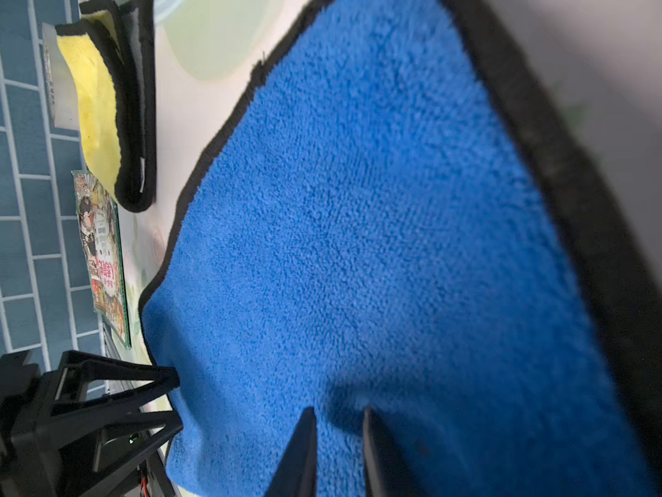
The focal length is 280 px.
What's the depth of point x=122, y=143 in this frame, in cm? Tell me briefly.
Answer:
Approximately 22.2 cm.
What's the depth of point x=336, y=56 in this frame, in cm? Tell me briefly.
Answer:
Approximately 8.7 cm.
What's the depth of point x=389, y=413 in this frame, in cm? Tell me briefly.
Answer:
Approximately 8.8 cm.
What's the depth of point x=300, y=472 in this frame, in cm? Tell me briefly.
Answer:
Approximately 6.4 cm.
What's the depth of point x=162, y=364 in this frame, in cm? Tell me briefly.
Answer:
Approximately 24.2 cm.
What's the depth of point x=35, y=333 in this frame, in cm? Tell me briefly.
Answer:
Approximately 49.1 cm.
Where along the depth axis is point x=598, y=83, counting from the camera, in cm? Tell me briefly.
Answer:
Somewhere near 5.3 cm.
